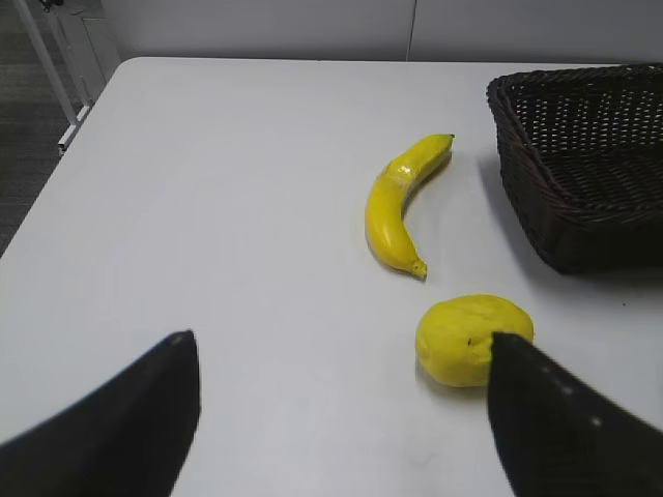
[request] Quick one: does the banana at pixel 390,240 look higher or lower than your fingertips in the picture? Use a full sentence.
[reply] In the picture, the banana at pixel 390,240 appears higher than the fingertips.
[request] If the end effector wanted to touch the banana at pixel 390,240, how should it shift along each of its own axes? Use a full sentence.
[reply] In the end effector's own frame, reaching the banana at pixel 390,240 takes a move of 0.045 m to the right, 0.090 m down and 0.317 m forward.
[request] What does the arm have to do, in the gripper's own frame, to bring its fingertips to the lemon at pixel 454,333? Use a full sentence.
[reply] Measured from the fingertips in the gripper's own frame, the lemon at pixel 454,333 lies 0.078 m to the right, 0.113 m down and 0.201 m forward.
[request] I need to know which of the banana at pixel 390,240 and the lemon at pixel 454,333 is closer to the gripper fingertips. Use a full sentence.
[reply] Measured against the banana at pixel 390,240 and the lemon at pixel 454,333, the gripper tips sit closer to the lemon.
